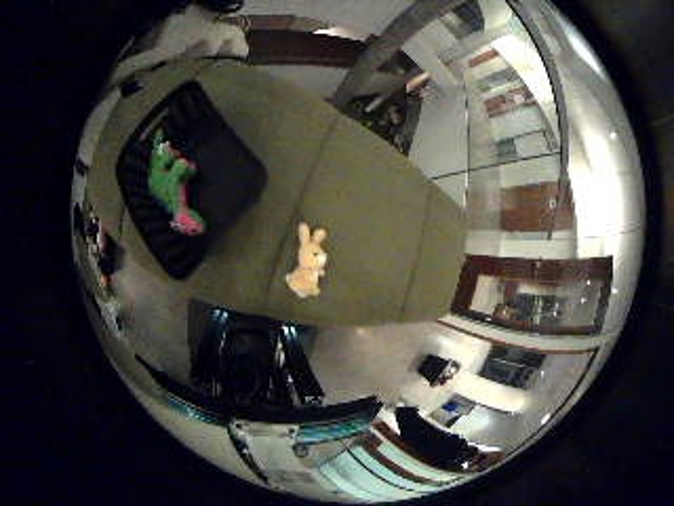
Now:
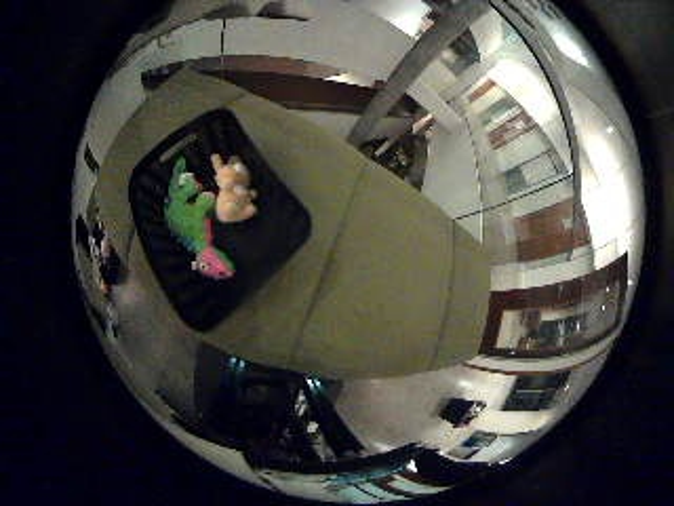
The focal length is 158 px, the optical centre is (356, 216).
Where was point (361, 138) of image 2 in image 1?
[349, 92]
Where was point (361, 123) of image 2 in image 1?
[350, 77]
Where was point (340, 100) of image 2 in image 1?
[328, 53]
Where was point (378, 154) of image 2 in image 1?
[368, 111]
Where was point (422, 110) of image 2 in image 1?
[417, 69]
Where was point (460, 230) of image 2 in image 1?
[436, 191]
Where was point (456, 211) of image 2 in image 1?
[442, 174]
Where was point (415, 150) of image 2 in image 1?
[408, 109]
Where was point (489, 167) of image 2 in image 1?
[481, 134]
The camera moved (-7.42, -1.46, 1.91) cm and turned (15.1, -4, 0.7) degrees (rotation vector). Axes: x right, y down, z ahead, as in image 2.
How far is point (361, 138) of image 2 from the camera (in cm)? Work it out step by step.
Same point in image 1: (349, 92)
Lens distortion: too large to triangulate
Depth: about 498.3 cm
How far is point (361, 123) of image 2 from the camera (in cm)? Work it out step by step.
Same point in image 1: (350, 77)
Lens distortion: too large to triangulate
Depth: about 462.1 cm
